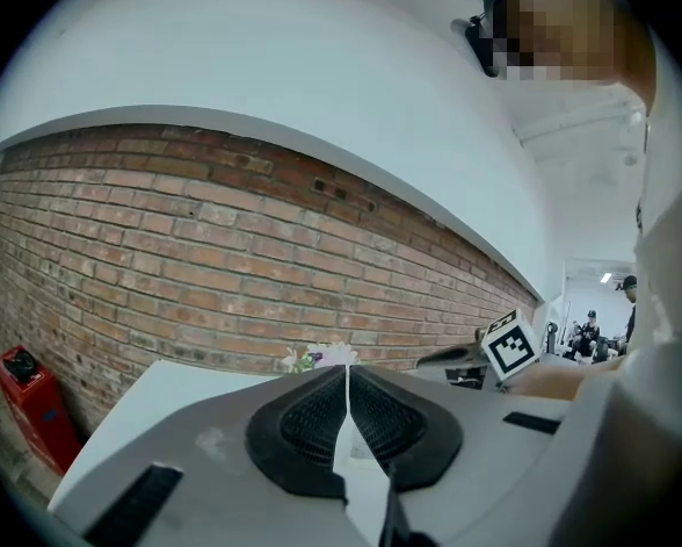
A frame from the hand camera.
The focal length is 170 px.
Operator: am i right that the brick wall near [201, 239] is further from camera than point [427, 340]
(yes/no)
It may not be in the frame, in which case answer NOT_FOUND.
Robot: no
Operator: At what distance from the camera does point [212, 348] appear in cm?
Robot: 42.6
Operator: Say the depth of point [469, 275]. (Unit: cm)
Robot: 85.2
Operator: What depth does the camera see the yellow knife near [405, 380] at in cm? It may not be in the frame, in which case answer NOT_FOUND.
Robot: NOT_FOUND
